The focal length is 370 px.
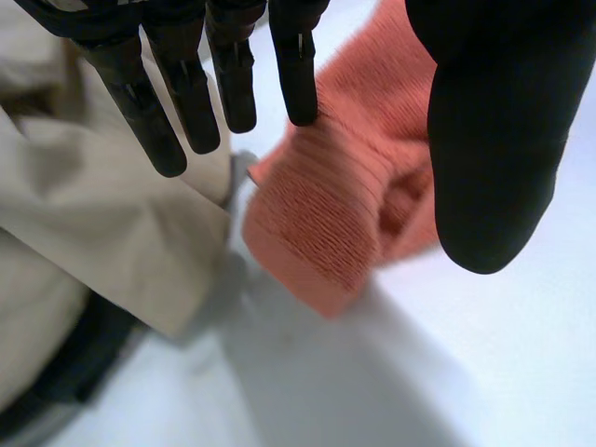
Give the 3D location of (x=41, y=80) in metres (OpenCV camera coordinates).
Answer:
(-0.134, -0.076, 0.188)

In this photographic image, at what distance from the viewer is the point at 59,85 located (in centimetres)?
19.7

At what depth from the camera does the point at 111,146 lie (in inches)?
7.77

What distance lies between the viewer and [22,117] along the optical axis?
0.179 metres

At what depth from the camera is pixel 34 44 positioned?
185 millimetres

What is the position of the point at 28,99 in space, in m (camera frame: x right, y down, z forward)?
(-0.140, -0.066, 0.187)

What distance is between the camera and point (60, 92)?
200 millimetres

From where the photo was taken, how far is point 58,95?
0.652 feet

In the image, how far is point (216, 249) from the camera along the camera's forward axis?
8.91 inches

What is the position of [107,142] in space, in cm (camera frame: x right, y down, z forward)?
(-10.4, -4.6, 19.7)

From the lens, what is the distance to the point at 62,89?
20.0 cm

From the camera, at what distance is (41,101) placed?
19.3cm
